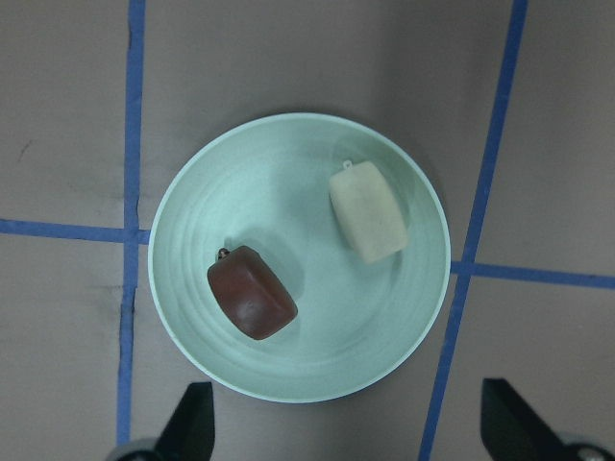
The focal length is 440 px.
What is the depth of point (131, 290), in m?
0.32
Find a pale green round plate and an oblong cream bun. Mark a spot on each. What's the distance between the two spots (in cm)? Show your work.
Pale green round plate: pixel (287, 177), depth ~ 30.4 cm
Oblong cream bun: pixel (368, 211), depth ~ 28.1 cm
Offset in the image plane ~ 5.8 cm
Depth offset = 30.4 - 28.1 = 2.3 cm
Total distance = sqrt(offset in the image plane**2 + depth offset**2) = sqrt(5.8**2 + 2.3**2) = 6.2 cm
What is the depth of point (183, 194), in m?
0.29
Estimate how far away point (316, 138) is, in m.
0.29
